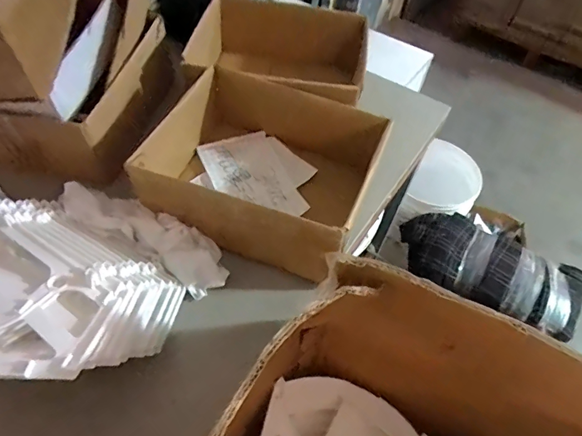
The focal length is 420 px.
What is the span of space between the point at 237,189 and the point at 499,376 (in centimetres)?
48.1

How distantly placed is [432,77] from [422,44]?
34.4 cm

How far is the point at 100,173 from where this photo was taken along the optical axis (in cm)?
74.0

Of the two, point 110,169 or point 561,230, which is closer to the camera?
point 110,169

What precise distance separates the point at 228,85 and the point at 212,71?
4.6 centimetres

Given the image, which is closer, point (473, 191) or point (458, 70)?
point (473, 191)

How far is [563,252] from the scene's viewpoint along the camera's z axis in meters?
1.601

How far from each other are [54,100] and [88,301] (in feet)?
0.917

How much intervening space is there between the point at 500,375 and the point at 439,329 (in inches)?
4.21

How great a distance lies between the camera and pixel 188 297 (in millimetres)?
569

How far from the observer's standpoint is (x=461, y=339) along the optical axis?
604mm

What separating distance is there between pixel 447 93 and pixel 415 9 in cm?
60.0

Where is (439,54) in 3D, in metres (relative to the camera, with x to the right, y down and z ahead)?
(0.881, -0.967, 2.467)

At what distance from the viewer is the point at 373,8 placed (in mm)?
2215

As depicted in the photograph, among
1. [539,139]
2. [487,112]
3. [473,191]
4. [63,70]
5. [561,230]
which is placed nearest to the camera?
[63,70]

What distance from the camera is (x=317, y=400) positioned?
0.585m

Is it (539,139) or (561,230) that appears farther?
(539,139)

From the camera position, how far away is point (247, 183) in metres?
0.686

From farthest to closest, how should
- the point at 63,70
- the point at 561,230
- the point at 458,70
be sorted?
the point at 458,70 > the point at 561,230 > the point at 63,70

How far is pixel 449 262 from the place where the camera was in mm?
937

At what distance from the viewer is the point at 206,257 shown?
0.564m

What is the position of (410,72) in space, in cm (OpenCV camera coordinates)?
(32.7, -40.0, 114.1)

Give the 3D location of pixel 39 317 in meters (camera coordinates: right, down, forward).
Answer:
(-0.292, 0.115, 0.483)
